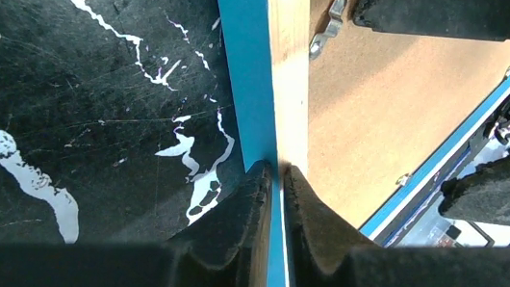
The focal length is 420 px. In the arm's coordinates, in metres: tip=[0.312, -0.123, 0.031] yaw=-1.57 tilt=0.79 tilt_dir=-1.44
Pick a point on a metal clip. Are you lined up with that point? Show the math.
Metal clip: at (339, 4)
Spot straight below the gripper: (246, 144)
Gap right in the picture: about 0.033 m
Gap up in the picture: about 0.050 m
Picture right, in the arm's axes = (cos(yaw), sin(yaw)) = (cos(-1.57), sin(-1.57)) = (0.001, -1.000)
Picture up, in the arm's axes = (-sin(yaw), cos(yaw)) = (1.000, 0.001)
Move = gap right * picture right + gap up * picture up = 0.033 * (0.001, -1.000) + 0.050 * (1.000, 0.001) = (0.050, -0.033) m
Goal = tip + move = (0.312, -0.123) + (0.050, -0.033) = (0.362, -0.156) m
Length of the move = sqrt(0.050^2 + (-0.033)^2) = 0.060 m
Lined up (within 0.02 m)? 0.060 >= 0.02, so no
